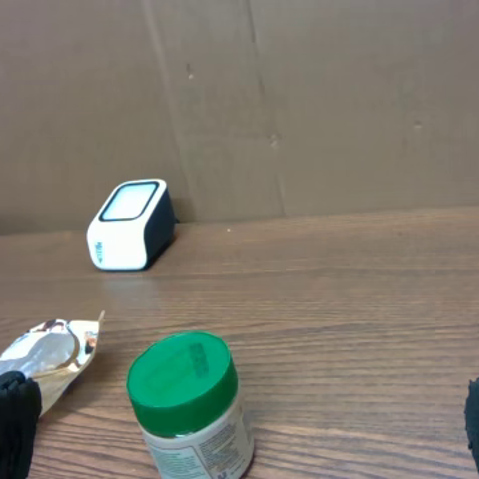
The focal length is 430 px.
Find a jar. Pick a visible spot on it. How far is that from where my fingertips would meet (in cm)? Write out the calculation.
Where the fingertips would meet: at (260, 396), depth ~ 9.5 cm
Jar: at (182, 377), depth ~ 25.7 cm
Forward = object depth - fingertip depth = 25.7 - 9.5 = 16.2 cm
Right of the fingertips ~ -4.6 cm
Down from the fingertips ~ 4.8 cm
Distance = sqrt(forward**2 + right**2 + down**2) = sqrt(16.2**2 + (-4.6)**2 + 4.8**2) = 17.5 cm
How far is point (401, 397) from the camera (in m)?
0.319
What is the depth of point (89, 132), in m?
0.685
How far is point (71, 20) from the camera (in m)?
0.609
